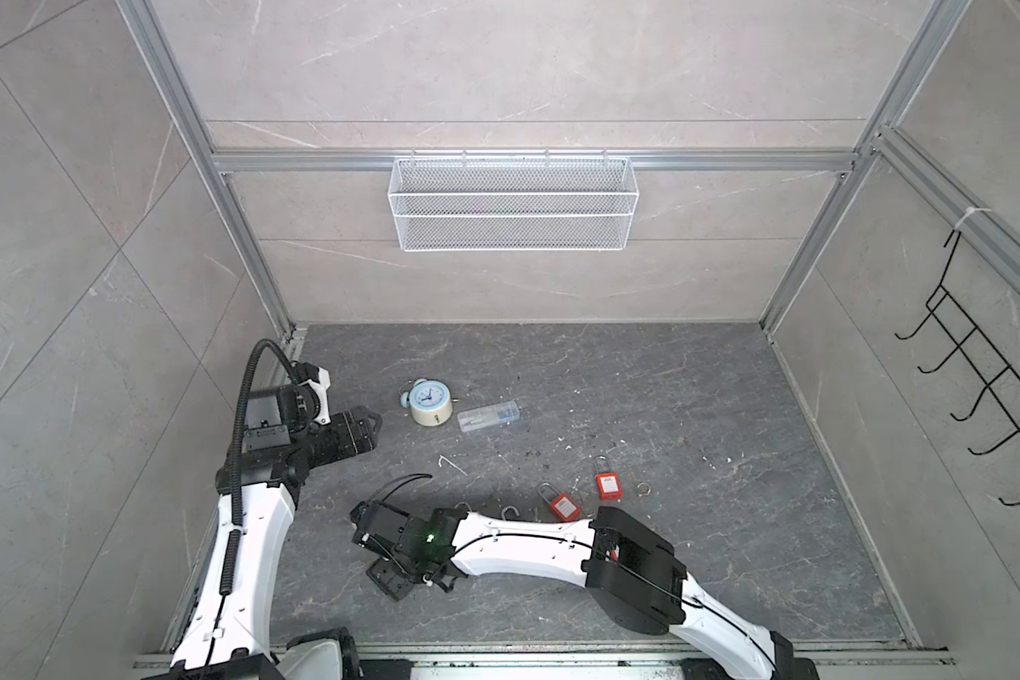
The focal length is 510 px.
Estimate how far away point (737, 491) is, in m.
0.962
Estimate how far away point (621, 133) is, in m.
0.916
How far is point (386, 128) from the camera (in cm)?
90.3
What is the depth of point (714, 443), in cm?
102.7
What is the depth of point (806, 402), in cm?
115.0
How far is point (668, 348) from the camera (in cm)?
119.5
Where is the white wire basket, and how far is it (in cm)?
(427, 216), 101.2 cm
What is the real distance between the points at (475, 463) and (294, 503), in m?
0.473
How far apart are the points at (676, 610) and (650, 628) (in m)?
0.041
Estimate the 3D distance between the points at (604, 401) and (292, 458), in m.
0.690
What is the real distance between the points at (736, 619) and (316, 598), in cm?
63.4
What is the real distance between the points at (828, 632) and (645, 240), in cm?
77.3
